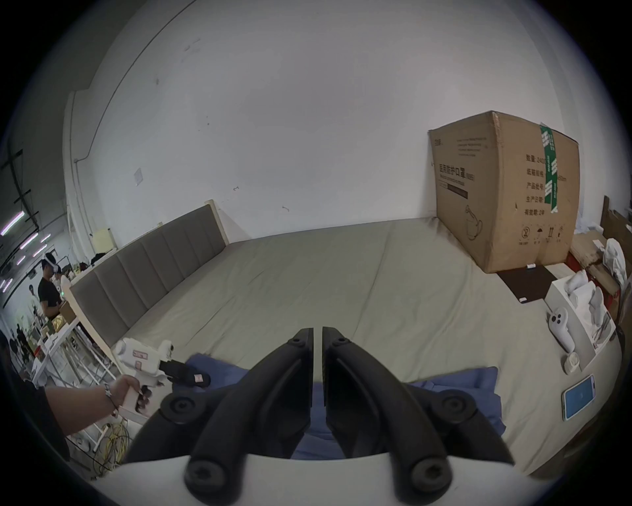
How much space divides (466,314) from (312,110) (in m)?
1.146

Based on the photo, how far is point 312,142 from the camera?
94.5 centimetres

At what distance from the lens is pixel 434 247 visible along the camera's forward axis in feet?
2.161

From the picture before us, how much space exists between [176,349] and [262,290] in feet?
1.270

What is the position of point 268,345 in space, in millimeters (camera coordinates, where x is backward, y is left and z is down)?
(-433, 122, 237)

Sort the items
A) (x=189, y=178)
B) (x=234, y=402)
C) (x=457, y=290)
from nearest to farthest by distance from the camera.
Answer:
1. (x=234, y=402)
2. (x=457, y=290)
3. (x=189, y=178)

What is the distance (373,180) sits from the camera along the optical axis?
0.973 metres

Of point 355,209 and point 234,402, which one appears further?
point 355,209

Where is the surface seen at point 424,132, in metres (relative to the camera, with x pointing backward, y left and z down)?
(-0.764, -0.587, -0.653)

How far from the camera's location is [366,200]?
40.66 inches

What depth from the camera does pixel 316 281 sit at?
65.0cm

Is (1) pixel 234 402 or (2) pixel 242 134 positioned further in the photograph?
(2) pixel 242 134

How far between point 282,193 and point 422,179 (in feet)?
2.791

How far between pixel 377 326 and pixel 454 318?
0.199 meters

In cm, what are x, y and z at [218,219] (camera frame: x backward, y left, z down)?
(-132.4, 76.4, -26.6)

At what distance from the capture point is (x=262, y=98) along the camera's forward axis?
853 millimetres

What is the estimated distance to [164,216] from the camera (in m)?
1.516

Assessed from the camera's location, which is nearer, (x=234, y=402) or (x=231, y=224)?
(x=234, y=402)

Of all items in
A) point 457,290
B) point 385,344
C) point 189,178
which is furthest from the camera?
point 189,178

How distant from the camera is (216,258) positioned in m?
1.150

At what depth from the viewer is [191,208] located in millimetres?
1370

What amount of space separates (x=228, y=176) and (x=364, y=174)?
916mm

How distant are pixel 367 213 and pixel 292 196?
1.554ft
